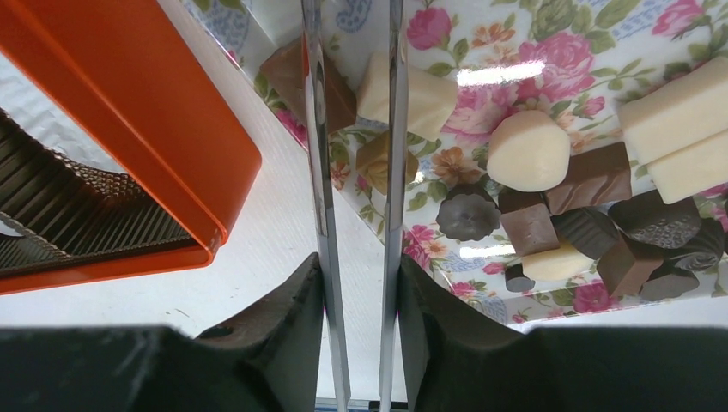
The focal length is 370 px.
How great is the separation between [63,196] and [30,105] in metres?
0.048

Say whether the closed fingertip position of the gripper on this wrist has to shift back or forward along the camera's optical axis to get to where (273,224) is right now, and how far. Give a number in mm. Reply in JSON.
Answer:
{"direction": "forward", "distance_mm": 78}

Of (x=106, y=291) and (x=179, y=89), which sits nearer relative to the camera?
(x=179, y=89)

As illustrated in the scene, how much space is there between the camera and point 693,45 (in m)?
0.124

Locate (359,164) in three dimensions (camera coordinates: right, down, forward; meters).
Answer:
(-0.002, -0.020, 0.167)

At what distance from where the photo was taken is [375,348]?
0.348 meters

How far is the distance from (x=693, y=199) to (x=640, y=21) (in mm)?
102

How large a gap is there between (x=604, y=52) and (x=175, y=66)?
0.156 m

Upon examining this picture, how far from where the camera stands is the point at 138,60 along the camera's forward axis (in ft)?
0.404

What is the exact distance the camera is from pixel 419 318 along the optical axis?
0.081 m

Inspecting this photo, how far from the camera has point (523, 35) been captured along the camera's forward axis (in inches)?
5.01

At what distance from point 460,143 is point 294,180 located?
0.088 meters

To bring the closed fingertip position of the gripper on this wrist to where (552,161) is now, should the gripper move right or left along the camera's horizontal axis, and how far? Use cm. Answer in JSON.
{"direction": "right", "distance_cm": 7.4}

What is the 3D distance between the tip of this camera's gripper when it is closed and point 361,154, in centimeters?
4.7

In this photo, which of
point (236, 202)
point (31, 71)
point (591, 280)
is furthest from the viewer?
point (591, 280)

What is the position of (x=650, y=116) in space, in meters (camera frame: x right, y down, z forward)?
(0.100, -0.033, 0.129)

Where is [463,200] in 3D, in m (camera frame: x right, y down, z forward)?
(0.044, -0.004, 0.167)

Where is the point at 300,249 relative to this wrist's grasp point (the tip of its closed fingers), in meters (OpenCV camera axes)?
(-0.041, 0.008, 0.094)

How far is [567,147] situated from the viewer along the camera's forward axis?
0.455 ft

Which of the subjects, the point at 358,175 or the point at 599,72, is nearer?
the point at 599,72

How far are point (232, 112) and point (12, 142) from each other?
10.7 centimetres

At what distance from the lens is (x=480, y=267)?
0.232 m

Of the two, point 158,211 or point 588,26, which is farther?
point 158,211

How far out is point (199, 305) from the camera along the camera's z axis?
322mm

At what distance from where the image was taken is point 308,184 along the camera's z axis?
0.198 metres

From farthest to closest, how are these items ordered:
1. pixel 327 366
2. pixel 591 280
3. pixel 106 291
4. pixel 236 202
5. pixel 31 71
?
pixel 327 366 > pixel 106 291 > pixel 591 280 > pixel 236 202 > pixel 31 71

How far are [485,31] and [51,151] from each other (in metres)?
0.212
